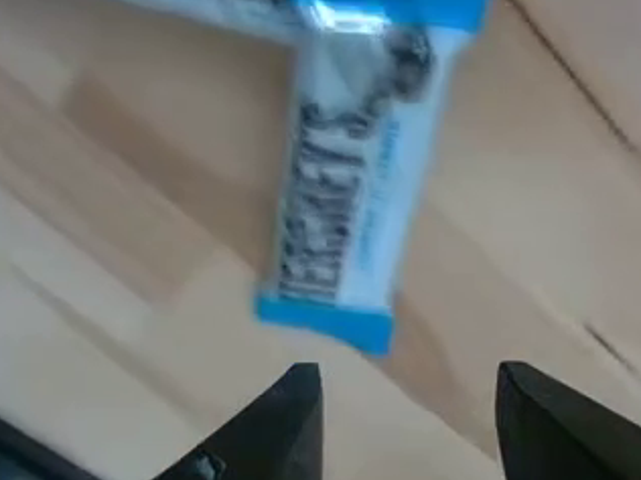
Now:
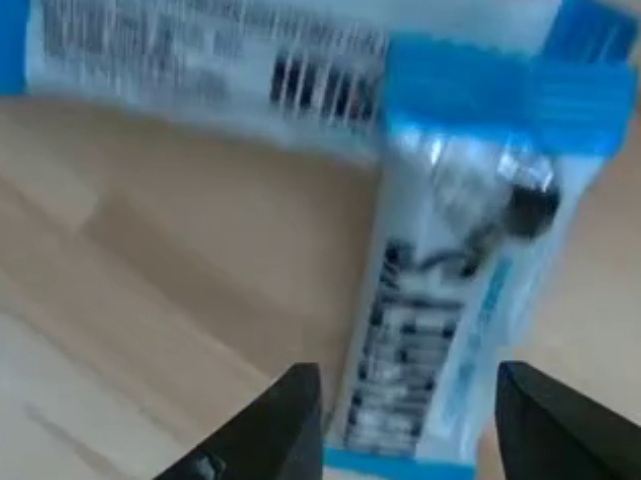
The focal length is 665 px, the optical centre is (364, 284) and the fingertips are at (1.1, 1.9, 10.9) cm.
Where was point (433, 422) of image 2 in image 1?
[349, 269]
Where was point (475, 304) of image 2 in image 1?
[374, 161]
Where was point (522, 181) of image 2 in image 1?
[403, 49]
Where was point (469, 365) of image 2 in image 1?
[373, 214]
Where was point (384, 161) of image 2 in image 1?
[294, 37]
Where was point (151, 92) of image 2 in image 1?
out of view
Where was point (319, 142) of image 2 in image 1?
[244, 20]
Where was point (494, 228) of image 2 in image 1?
[384, 93]
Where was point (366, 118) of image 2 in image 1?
out of view
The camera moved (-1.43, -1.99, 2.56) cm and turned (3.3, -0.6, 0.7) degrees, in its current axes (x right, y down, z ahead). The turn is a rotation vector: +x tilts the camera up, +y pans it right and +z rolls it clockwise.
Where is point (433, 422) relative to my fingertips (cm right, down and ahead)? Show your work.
Same point in image 1: (349, 269)
Lens distortion: small
Without the rotation = (349, 269) rotated by (-3.3, 0.6, -0.7) degrees = (356, 307)
Disparity in y = 307 - 422 = -115 px
Pixels from centre = 307 - 284 = 23 px
Depth = (focal length × move down - pixels from centre × move ahead) / disparity = (665 × (-1.99) - 23 × 2.56) / (-115) = (-1323.35 - 58.88) / (-115) = -1382.23 / (-115) = 12.0 cm
Right of the camera = (x - centre x) × depth / focal length = (433 - 364) × 12.0 / 665 = 1.2 cm
Down from the camera = (y - centre y) × depth / focal length = (422 - 284) × 12.0 / 665 = 2.5 cm
Offset = (right, down, depth) - fingertips = (1.2, 2.5, 12.0) - (1.1, 1.9, 10.9) = (0.1, 0.6, 1.1) cm
Between the fingers? maybe
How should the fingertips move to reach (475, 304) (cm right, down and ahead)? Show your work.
Same point in image 1: (374, 161)
Lens distortion: small
Without the rotation = (374, 161) rotated by (-3.3, 0.6, -0.7) degrees = (380, 200)
Disparity in y = 200 - 304 = -104 px
Pixels from centre = 200 - 284 = -84 px
Depth = (focal length × move down - pixels from centre × move ahead) / disparity = (665 × (-1.99) - (-84) × 2.56) / (-104) = (-1323.35 - (-215.04)) / (-104) = -1108.31 / (-104) = 10.7 cm
Right of the camera = (x - centre x) × depth / focal length = (475 - 364) × 10.7 / 665 = 1.8 cm
Down from the camera = (y - centre y) × depth / focal length = (304 - 284) × 10.7 / 665 = 0.3 cm
Offset = (right, down, depth) - fingertips = (1.8, 0.3, 10.7) - (1.1, 1.9, 10.9) = (0.7, -1.6, -0.2) cm
Between the fingers? maybe
